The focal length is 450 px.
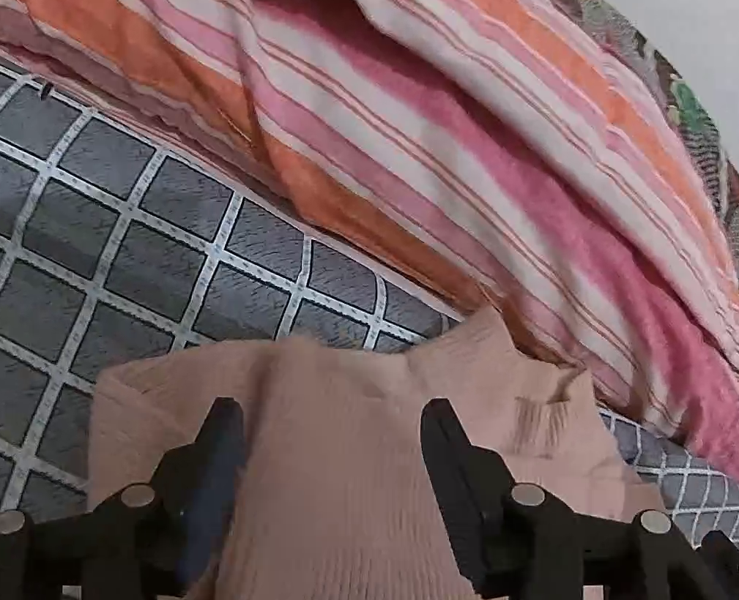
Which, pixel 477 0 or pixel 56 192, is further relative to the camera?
pixel 477 0

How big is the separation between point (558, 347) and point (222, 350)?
0.702 feet

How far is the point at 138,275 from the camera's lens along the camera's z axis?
16.7cm

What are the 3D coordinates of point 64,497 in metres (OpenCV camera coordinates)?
(-0.101, 0.068, 0.116)

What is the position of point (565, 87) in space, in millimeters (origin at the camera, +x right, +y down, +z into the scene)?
(109, -115, 210)

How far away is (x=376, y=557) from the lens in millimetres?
143

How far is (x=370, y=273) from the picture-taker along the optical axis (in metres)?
0.231

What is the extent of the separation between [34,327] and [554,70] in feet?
0.914

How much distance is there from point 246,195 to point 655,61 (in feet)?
1.299

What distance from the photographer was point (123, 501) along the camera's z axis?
7.0 cm

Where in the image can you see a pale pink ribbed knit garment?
(339, 519)

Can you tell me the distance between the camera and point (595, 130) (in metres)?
0.216

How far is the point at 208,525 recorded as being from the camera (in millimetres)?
78

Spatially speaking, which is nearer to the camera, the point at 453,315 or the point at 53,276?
the point at 53,276

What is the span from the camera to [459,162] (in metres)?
0.217

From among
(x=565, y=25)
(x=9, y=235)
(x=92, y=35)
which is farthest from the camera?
(x=565, y=25)

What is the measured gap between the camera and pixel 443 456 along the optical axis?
101mm

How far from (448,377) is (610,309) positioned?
13.1 cm

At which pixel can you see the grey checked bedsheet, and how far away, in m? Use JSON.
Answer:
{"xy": [45, 239], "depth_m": 0.148}
